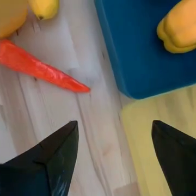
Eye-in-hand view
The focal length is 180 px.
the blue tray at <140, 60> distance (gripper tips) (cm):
22.6
